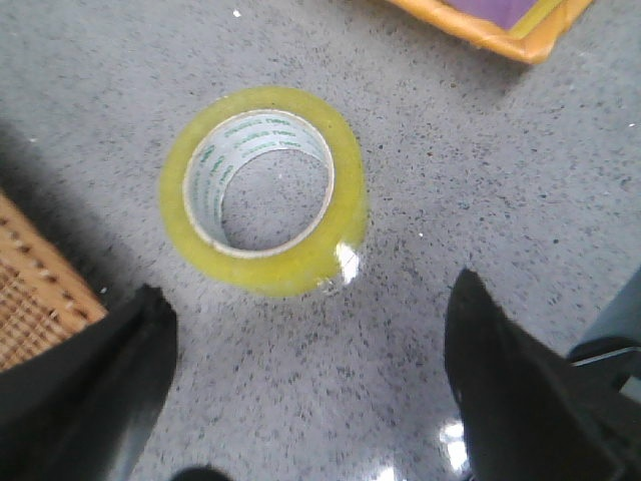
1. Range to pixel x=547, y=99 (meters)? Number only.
0.292
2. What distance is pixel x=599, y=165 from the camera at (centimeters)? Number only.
27.6
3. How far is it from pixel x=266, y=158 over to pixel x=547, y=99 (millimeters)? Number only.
173
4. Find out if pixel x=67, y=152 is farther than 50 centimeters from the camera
no
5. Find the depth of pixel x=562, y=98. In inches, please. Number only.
11.5
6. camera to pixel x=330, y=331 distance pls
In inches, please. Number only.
10.9
